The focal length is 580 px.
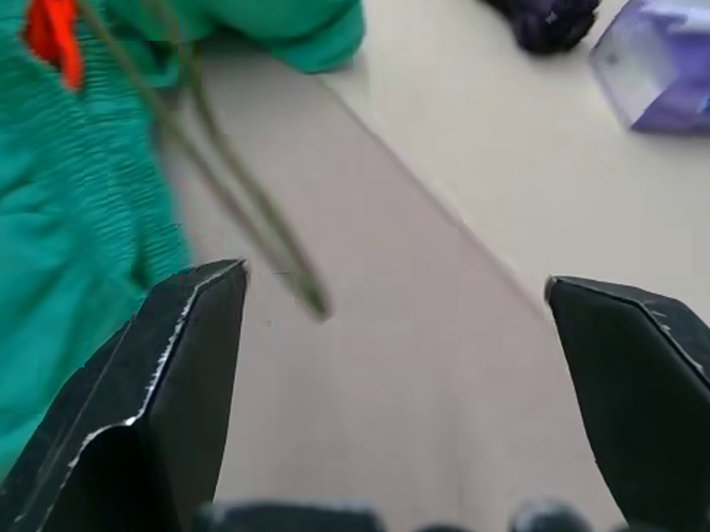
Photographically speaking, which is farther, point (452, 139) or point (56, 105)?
point (452, 139)

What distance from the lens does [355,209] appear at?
327 mm

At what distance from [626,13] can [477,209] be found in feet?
0.793

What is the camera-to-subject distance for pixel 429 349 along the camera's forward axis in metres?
0.288

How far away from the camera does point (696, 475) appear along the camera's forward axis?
64 millimetres

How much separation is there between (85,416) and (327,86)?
1.155 feet

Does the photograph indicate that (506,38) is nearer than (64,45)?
No

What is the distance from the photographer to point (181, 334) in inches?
2.66

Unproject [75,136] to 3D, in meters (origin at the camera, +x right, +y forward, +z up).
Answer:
(-0.116, 0.237, 0.054)

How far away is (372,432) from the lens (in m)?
0.257

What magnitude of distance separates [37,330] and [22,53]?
0.112 m

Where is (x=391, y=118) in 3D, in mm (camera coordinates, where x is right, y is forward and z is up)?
(24, 383, 98)

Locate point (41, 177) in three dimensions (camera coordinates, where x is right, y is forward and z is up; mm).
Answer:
(-131, 240, 37)

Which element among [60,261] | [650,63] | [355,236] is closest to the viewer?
[60,261]

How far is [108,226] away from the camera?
9.04 inches

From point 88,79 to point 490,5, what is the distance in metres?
0.373

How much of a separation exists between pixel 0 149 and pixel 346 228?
0.165 metres

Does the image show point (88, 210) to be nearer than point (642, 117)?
Yes

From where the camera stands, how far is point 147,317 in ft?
0.231

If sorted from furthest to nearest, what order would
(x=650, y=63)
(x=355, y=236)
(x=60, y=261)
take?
(x=650, y=63) → (x=355, y=236) → (x=60, y=261)

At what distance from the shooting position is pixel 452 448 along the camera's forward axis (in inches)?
10.32

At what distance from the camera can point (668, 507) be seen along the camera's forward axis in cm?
6.8
